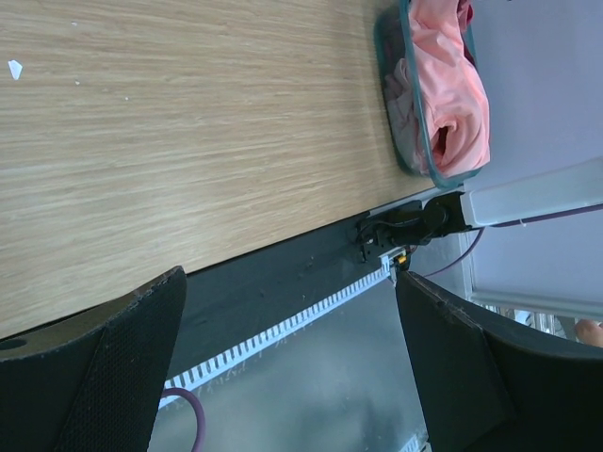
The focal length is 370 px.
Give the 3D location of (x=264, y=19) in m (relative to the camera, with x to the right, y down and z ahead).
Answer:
(-0.051, -0.280, 0.493)

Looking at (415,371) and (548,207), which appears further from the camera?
(548,207)

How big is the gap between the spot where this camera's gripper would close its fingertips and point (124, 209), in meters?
0.29

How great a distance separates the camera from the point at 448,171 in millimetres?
662

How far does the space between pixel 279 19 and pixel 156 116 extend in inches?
9.41

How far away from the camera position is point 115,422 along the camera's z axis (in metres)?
0.09

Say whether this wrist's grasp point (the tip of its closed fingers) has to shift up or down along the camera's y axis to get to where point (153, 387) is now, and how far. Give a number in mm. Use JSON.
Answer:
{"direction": "down", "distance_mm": 30}

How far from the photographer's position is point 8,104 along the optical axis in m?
0.31

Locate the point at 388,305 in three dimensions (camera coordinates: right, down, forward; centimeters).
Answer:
(15.8, 14.2, 67.8)

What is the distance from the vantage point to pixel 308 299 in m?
0.55

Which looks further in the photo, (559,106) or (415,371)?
(559,106)

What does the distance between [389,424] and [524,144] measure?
616mm

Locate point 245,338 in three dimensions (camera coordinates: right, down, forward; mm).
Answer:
(-73, 141, 470)

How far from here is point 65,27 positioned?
0.34 meters

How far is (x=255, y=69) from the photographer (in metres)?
0.48

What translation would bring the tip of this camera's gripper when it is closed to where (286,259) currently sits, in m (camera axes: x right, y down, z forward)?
(-0.018, 0.025, 0.368)

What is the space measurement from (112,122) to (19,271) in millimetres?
162

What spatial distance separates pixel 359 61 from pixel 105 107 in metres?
0.43

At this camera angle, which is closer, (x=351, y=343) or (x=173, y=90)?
(x=173, y=90)

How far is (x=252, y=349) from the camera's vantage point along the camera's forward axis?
18.81 inches

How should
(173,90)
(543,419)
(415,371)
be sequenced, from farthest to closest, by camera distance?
(173,90) > (415,371) > (543,419)

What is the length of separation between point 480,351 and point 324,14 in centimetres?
60.6

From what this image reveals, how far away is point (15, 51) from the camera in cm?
31.6

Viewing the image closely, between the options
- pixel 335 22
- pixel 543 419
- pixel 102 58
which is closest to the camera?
pixel 543 419

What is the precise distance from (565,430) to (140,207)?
39.4 cm

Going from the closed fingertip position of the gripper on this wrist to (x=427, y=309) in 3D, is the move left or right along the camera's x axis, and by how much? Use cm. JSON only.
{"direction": "right", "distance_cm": 4.2}

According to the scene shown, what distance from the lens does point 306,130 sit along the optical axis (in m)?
0.55
